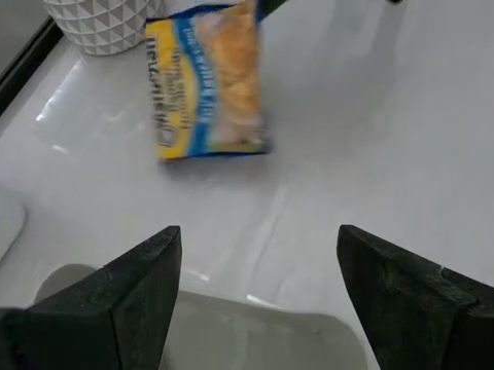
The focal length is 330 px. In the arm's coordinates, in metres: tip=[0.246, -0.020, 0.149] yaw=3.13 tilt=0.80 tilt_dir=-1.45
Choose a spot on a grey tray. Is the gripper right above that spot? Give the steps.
Grey tray: at (239, 319)
Spot straight below the gripper: (273, 303)
Error right in the picture: about -0.026 m
Error up in the picture: about -0.011 m
Picture right, in the arm's axes = (cos(yaw), sin(yaw)) = (cos(3.13), sin(3.13)) = (-1.000, 0.012)
Picture up, in the arm's axes = (-sin(yaw), cos(yaw)) = (-0.012, -1.000)
Move = error right * picture right + error up * picture up = -0.026 * (-1.000, 0.012) + (-0.011) * (-0.012, -1.000) = (0.026, 0.011) m
New position = tip + move = (0.246, -0.020) + (0.026, 0.011) = (0.272, -0.009) m
Distance to move = sqrt(0.026^2 + 0.011^2) = 0.028 m
Lined up (within 0.02 m)? 0.028 >= 0.02, so no
